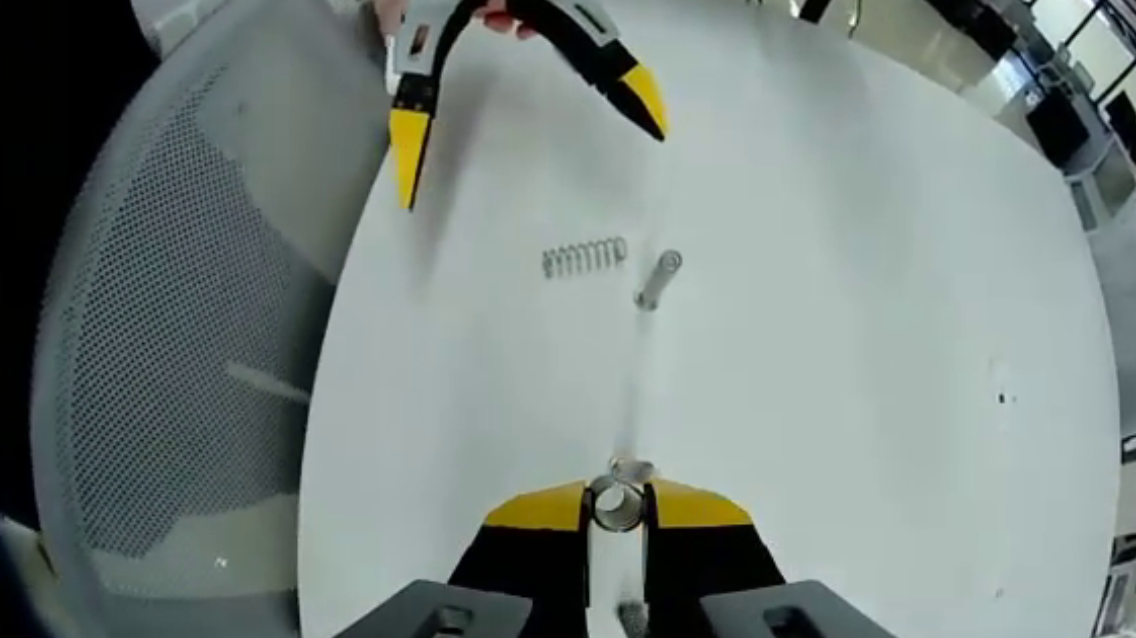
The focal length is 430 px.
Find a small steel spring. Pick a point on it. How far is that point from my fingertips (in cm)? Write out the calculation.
Where the fingertips would meet: at (617, 495), depth ≈ 12.5 cm
Small steel spring: at (588, 256), depth ≈ 27.4 cm
Forward = object depth - fingertip depth = 27.4 - 12.5 = 14.9 cm
Right of the fingertips ≈ -1.4 cm
Down from the fingertips ≈ -9.0 cm
Distance = √(forward² + right² + down²) = √(14.9² + (-1.4)² + (-9.0)²) = 17.5 cm
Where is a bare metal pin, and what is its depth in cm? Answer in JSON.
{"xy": [669, 264], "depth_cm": 21.5}
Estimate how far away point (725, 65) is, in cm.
37.2
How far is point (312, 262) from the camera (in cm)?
24.9
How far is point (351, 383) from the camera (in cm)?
22.5
